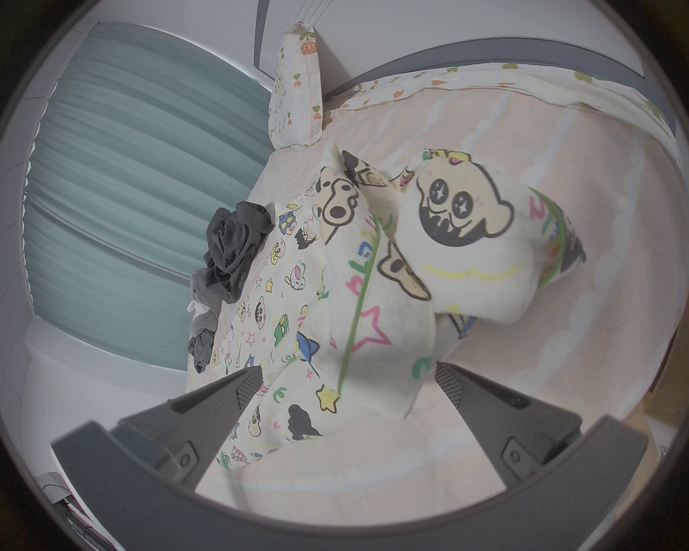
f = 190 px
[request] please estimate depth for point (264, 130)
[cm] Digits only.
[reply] 112.6
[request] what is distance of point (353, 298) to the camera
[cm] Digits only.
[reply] 8.5
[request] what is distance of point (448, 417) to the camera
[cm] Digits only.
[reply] 8.3
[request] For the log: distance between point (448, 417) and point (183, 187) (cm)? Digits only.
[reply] 172.2
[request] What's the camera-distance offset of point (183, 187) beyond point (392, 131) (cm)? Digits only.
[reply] 80.3
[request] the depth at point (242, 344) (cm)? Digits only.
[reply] 31.3
